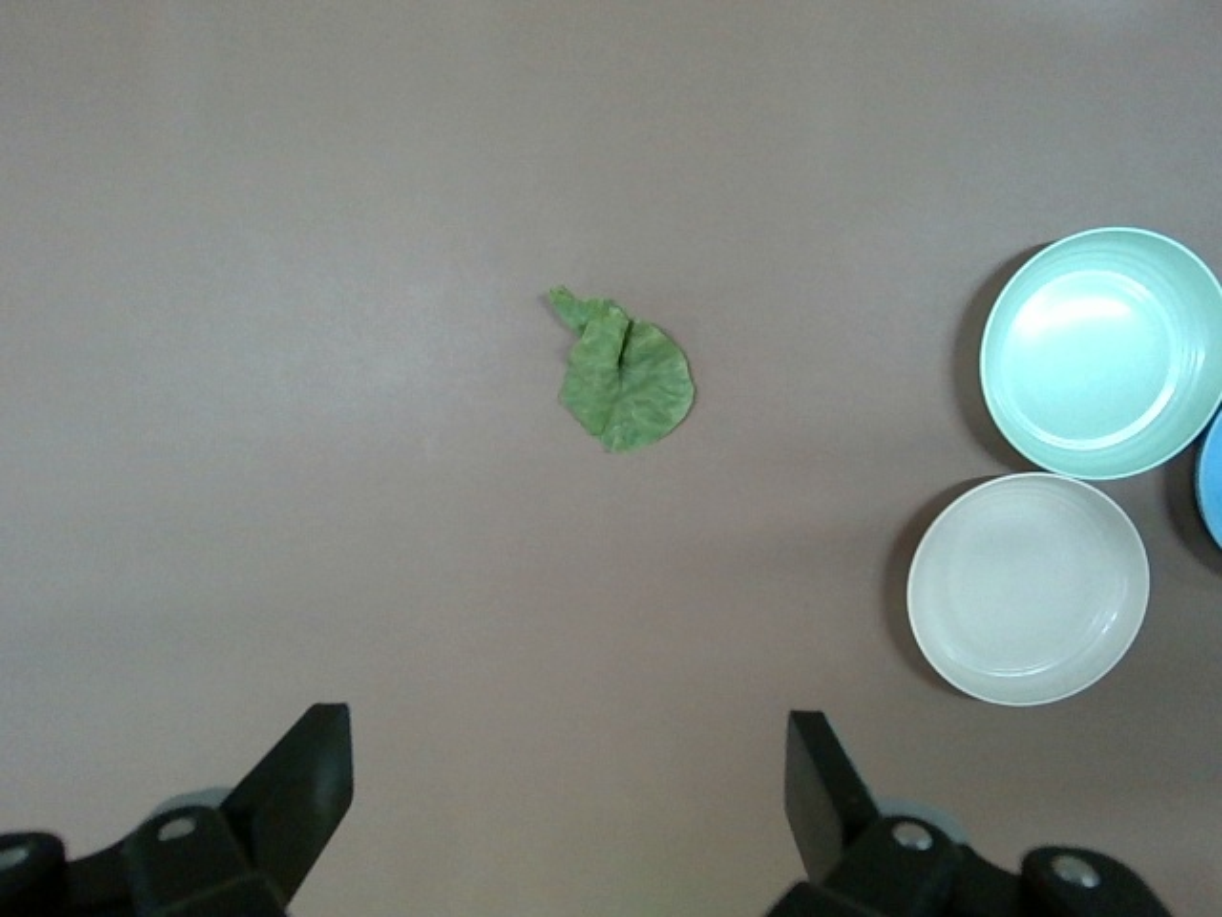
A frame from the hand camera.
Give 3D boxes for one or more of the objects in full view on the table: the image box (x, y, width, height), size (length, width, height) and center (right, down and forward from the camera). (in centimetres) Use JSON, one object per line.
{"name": "green leaf", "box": [550, 287, 145, 166], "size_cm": [13.1, 10.5, 1.8], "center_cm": [1.1, -7.1, 60.5]}

